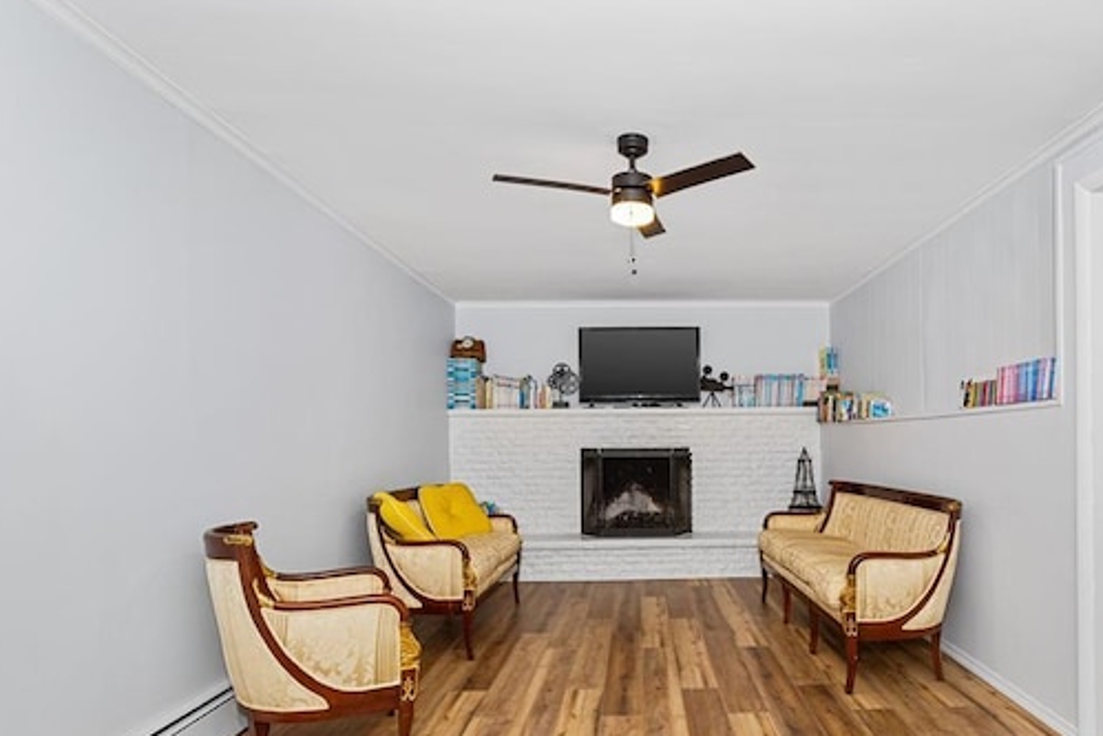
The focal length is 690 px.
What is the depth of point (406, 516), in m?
4.121
